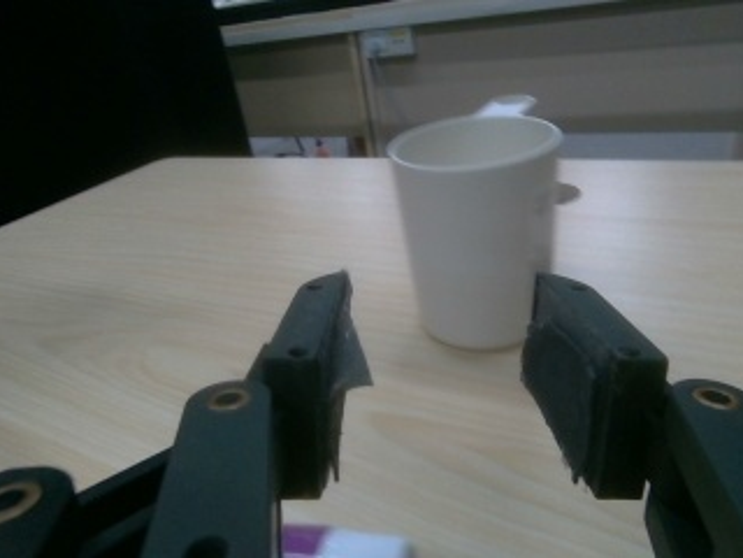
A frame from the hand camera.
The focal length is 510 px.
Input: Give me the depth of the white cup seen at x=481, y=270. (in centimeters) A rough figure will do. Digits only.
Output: 22
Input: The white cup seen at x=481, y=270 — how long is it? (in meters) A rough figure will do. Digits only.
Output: 0.12
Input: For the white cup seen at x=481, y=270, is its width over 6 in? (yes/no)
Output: No
